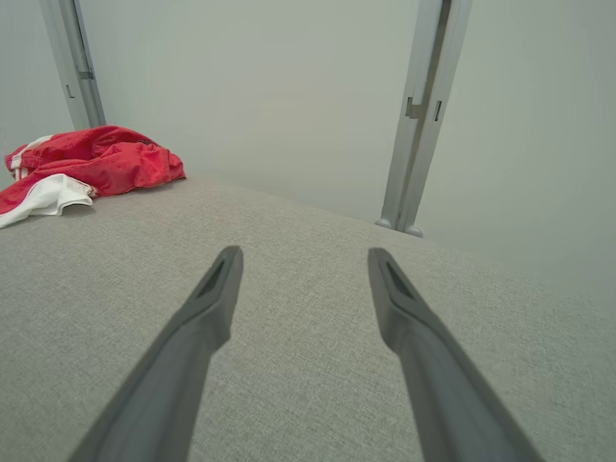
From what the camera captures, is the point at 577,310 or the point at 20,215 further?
the point at 20,215

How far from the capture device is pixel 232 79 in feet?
2.49

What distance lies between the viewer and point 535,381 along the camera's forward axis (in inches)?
9.14

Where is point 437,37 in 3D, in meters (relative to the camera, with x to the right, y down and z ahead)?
(0.229, -0.342, 0.558)

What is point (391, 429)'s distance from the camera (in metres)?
0.20

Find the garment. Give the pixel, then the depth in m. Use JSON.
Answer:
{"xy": [76, 169], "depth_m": 0.424}

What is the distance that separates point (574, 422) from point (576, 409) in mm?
13

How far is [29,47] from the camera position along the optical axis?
2.474 feet

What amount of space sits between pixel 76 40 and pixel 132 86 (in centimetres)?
20.1

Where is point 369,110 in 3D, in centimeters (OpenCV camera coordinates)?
(12.6, -24.7, 64.9)

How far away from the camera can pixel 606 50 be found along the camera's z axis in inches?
18.23

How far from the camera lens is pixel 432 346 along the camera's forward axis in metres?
0.07

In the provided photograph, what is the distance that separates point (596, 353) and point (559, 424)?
95mm

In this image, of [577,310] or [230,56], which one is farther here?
[230,56]

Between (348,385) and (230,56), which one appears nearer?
(348,385)

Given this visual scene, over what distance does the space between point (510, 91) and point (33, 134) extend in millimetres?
1126

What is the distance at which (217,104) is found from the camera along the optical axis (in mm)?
808

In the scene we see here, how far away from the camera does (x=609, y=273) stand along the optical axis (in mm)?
582
